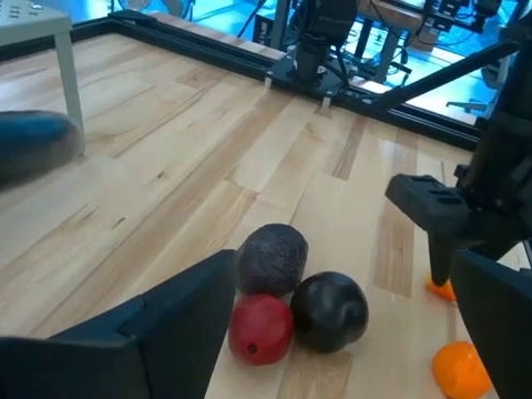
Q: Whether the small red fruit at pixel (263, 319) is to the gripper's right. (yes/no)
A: no
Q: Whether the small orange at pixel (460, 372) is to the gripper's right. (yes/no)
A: yes
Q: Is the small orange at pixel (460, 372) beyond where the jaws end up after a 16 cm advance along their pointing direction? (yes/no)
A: no
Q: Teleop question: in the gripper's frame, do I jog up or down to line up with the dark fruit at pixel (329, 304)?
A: To aim directly at the dark fruit at pixel (329, 304), the end effector must shift, in its own frame, down.
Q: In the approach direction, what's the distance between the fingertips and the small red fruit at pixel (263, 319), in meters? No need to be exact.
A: 0.10 m from the fingertips.
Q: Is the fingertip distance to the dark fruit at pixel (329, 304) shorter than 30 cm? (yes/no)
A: yes
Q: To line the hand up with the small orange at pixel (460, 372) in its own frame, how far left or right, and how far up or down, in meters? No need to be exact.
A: Shift 0.09 m to the right and 0.15 m down.
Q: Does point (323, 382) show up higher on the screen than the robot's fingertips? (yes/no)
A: No.
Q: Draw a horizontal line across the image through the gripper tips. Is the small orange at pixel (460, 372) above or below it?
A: The small orange at pixel (460, 372) appears below the gripper tips in the image.
